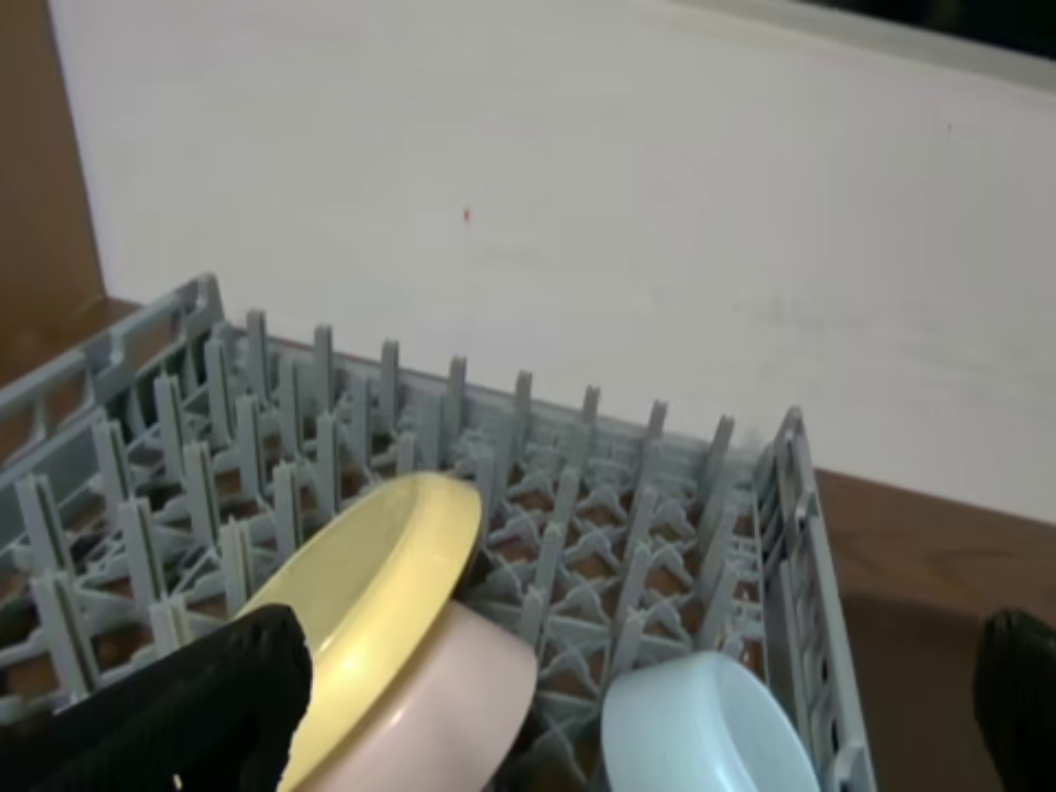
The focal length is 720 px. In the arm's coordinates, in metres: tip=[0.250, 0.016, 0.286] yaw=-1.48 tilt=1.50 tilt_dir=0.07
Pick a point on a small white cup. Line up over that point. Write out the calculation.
Small white cup: at (698, 729)
Where the gripper would land: below the image
Error right in the image ≈ 0.067 m
Error up in the image ≈ 0.116 m
Image right, in the arm's axes = (cos(yaw), sin(yaw)) = (cos(-1.48), sin(-1.48)) = (0.091, -0.996)
Image up, in the arm's axes = (-sin(yaw), cos(yaw)) = (0.996, 0.091)
Move = error right * image right + error up * image up = 0.067 * (0.091, -0.996) + 0.116 * (0.996, 0.091) = (0.122, -0.056) m
Target = tip + move = (0.250, 0.016) + (0.122, -0.056) = (0.372, -0.040) m
Length of the move = sqrt(0.122^2 + (-0.056)^2) = 0.134 m
Lined up before the move (within 0.02 m)? 0.134 >= 0.02, so no
